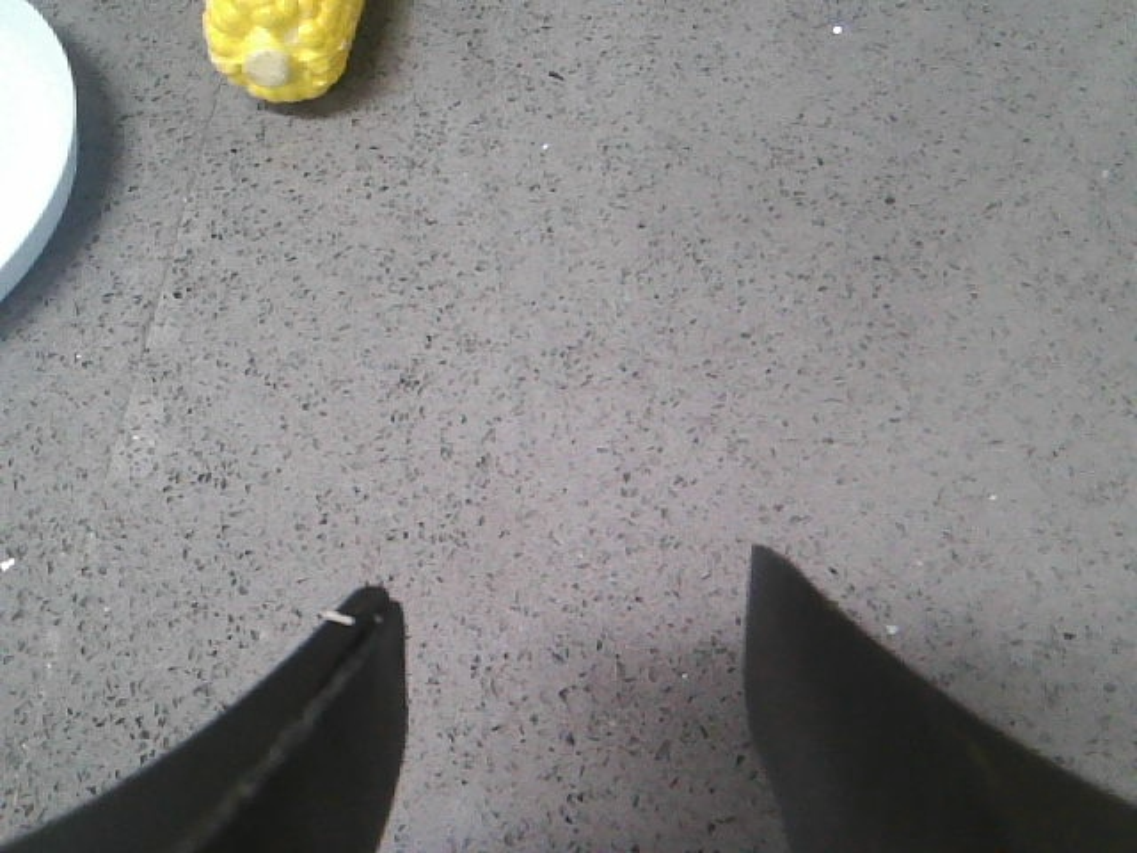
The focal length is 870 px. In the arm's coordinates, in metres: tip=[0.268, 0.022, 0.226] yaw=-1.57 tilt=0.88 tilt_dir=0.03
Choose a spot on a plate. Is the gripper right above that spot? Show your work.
Plate: pixel (38, 87)
Going straight down, the gripper lands at: (606, 767)
Offset right in the picture ≈ -0.191 m
Offset up in the picture ≈ 0.223 m
Picture right, in the arm's axes = (cos(yaw), sin(yaw)) = (cos(-1.57), sin(-1.57)) = (0.001, -1.000)
Picture up, in the arm's axes = (-sin(yaw), cos(yaw)) = (1.000, 0.001)
Move = offset right × picture right + offset up × picture up = -0.191 × (0.001, -1.000) + 0.223 × (1.000, 0.001) = (0.223, 0.191) m
Goal = tip + move = (0.268, 0.022) + (0.223, 0.191) = (0.491, 0.213) m
Distance to move = √(0.223² + 0.191²) = 0.294 m
Lined up (within 0.02 m)? 0.294 ≥ 0.02, so no
